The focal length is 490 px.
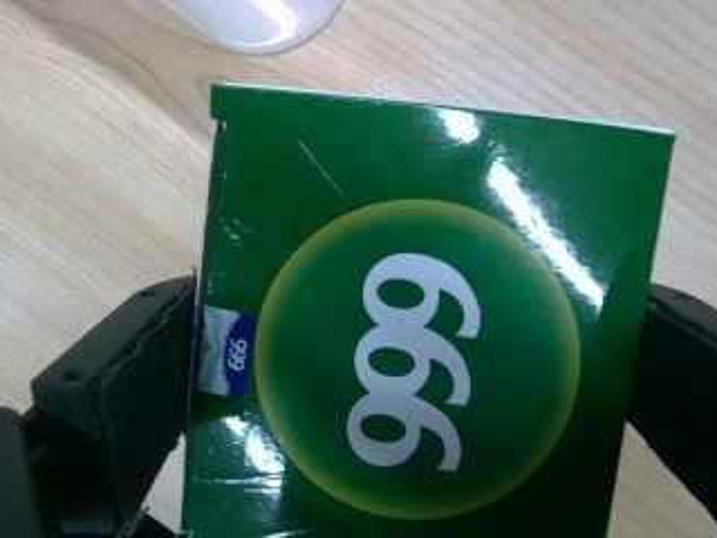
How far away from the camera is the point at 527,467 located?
74mm

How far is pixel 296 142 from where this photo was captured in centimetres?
7.3

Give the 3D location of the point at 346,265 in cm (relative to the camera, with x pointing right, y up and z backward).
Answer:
(-0.2, 0.1, -7.4)

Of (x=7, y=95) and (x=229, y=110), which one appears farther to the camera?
(x=7, y=95)

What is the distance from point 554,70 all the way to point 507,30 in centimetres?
1.9

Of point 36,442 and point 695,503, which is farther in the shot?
point 695,503

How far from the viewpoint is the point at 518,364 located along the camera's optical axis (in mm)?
73

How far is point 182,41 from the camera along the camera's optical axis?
156 millimetres

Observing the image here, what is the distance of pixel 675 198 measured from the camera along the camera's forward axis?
148 mm

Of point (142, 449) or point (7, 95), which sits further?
point (7, 95)

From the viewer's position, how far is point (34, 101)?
6.36 inches

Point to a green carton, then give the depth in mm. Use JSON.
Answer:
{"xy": [447, 178], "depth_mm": 72}

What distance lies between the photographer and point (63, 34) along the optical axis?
15.9 cm

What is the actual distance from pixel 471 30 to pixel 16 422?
0.492 feet

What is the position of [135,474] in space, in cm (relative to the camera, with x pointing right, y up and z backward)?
(-3.2, -2.9, -6.9)

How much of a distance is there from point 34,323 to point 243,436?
0.425 feet

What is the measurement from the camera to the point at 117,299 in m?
0.164

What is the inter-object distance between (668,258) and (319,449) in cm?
13.0
